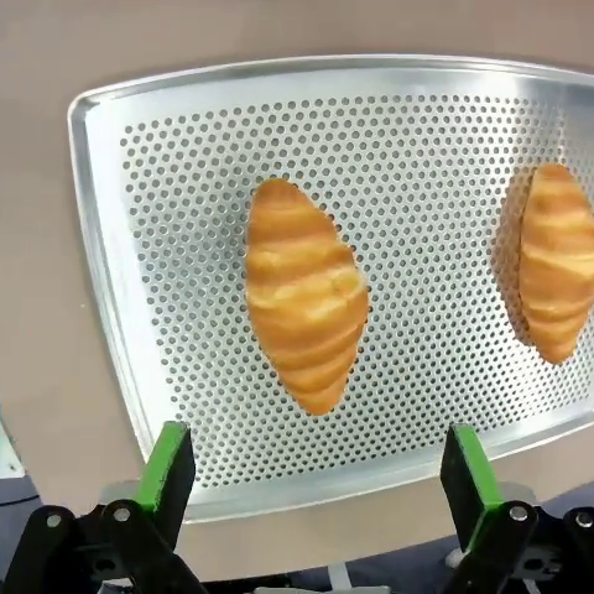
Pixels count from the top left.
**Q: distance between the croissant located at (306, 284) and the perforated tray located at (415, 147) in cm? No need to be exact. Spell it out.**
eleven centimetres

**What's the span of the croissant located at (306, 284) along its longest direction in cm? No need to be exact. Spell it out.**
thirteen centimetres

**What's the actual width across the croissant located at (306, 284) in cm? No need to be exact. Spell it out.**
seven centimetres

